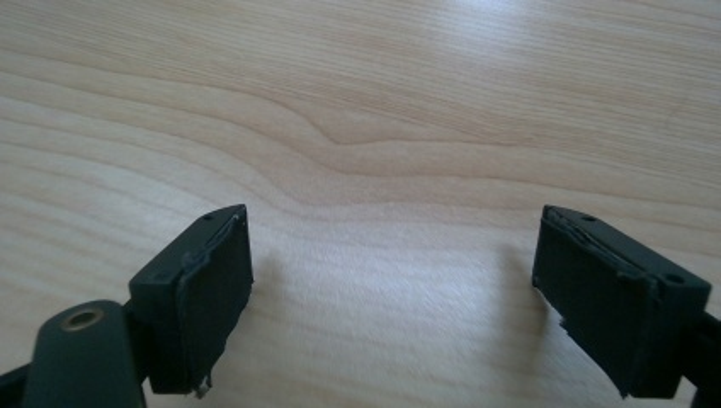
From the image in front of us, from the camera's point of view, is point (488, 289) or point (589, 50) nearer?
point (488, 289)

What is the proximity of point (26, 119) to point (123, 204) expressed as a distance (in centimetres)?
5.7

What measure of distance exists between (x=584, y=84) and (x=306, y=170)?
0.108 metres

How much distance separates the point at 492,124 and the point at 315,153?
2.47 inches

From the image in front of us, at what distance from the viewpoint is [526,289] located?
0.346ft

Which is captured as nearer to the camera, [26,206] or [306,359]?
[306,359]

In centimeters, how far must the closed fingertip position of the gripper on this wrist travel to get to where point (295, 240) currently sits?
2.9

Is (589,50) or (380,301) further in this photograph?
(589,50)

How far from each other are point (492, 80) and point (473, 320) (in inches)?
3.48

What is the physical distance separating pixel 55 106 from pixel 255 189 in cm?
8.7

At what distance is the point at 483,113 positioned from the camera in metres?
0.132

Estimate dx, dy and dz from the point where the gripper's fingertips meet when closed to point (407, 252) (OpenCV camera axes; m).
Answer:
(0.005, 0.008, -0.002)

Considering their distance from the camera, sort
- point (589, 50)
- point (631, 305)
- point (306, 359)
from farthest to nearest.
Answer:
point (589, 50) → point (306, 359) → point (631, 305)

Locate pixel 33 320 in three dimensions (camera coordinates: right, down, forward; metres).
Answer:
(-0.092, 0.033, 0.103)

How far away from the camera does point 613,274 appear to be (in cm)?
6.5

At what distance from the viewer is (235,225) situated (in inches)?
3.22

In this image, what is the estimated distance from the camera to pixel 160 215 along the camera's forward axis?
0.117 metres

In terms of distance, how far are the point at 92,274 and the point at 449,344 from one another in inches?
4.14

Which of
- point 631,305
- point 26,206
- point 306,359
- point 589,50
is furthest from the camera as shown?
point 589,50

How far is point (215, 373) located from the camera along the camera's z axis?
97 millimetres

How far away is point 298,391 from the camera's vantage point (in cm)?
9.5

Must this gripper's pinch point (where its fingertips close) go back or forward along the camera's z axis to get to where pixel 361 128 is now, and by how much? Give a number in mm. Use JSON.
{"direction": "forward", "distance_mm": 18}

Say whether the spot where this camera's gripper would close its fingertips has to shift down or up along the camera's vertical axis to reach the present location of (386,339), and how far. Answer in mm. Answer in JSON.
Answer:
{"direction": "down", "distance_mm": 30}

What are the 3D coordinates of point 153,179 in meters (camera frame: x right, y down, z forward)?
(-0.068, -0.008, 0.122)

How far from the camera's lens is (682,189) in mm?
118

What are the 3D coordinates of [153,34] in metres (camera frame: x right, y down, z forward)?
(-0.085, -0.070, 0.152)

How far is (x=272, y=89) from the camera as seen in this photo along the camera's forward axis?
0.453 feet
